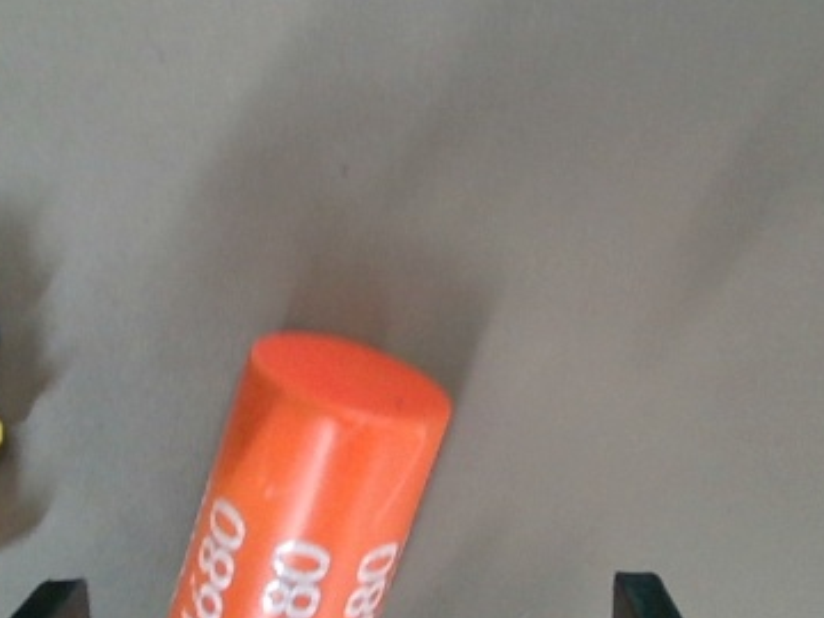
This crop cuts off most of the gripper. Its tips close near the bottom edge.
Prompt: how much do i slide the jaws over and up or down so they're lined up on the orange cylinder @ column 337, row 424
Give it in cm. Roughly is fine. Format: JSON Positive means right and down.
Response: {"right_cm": 0, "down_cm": -3}

